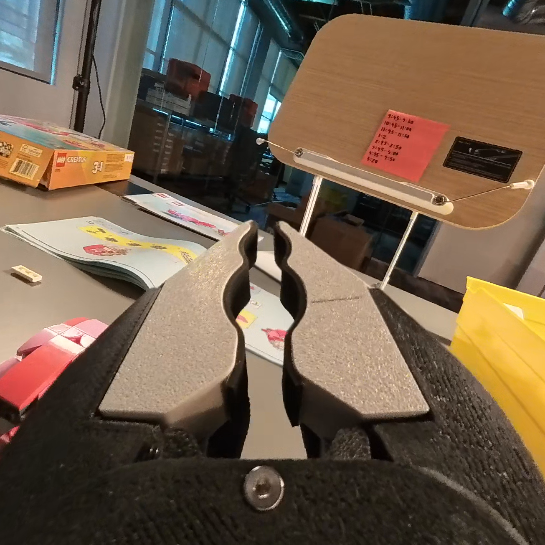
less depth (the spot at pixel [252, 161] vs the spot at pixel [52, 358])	the spot at pixel [52, 358]
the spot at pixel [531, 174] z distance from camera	0.36 m
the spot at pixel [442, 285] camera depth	3.85 m
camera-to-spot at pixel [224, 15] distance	4.68 m
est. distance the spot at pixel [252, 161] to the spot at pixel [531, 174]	3.89 m
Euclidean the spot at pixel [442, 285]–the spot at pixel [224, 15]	4.75 m
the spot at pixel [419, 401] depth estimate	0.07 m
